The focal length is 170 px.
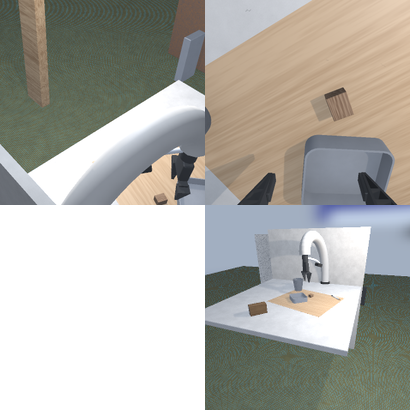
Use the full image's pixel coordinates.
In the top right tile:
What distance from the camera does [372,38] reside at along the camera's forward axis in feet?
0.653

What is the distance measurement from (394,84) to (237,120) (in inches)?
8.37

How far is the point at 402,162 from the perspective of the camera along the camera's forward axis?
262 millimetres

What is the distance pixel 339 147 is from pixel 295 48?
13.3cm

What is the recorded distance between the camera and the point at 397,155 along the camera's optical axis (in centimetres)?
25.7

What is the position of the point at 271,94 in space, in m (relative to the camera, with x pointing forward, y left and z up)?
(0.224, 0.045, 0.011)

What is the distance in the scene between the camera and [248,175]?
10.63 inches

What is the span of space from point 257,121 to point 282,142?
0.046 metres

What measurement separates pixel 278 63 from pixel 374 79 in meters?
0.121

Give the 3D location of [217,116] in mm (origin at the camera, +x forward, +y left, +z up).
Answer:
(235, 118, -18)

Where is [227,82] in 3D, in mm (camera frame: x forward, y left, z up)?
(219, 99, 25)

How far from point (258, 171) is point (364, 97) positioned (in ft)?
0.629

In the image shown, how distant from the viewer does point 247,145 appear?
0.251m

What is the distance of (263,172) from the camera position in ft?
0.880

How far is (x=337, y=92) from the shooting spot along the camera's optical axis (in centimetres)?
21.0

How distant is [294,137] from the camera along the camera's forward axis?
9.70 inches

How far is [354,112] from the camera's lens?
0.233m
